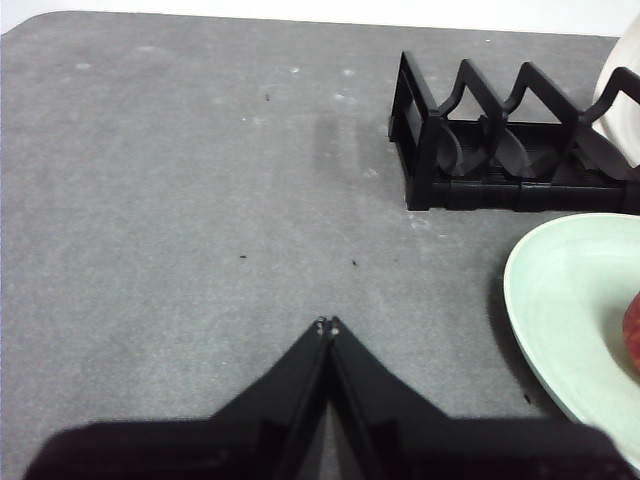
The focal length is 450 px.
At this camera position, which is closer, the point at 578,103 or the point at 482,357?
the point at 482,357

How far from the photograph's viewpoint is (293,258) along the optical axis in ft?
0.968

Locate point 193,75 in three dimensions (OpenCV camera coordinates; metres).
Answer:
(-0.148, -0.183, 0.503)

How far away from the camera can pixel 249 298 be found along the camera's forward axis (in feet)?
0.878

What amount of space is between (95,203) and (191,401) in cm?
17.9

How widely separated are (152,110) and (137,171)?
0.106 meters

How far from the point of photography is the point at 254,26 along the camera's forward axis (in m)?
0.647

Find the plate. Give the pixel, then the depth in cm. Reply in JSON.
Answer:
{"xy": [571, 291], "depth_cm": 28.3}

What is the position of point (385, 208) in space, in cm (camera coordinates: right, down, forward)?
(4.4, -2.4, 34.3)

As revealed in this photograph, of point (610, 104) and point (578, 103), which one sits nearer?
point (610, 104)

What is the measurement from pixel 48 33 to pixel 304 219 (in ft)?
1.599

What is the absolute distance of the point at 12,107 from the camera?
1.390ft

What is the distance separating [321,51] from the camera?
59.0 cm

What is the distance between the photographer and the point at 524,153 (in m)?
0.364

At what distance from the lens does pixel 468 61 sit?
378 mm

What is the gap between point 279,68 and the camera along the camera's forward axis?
53.6 centimetres

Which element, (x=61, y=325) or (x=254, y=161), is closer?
(x=61, y=325)

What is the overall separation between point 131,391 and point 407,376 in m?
0.136
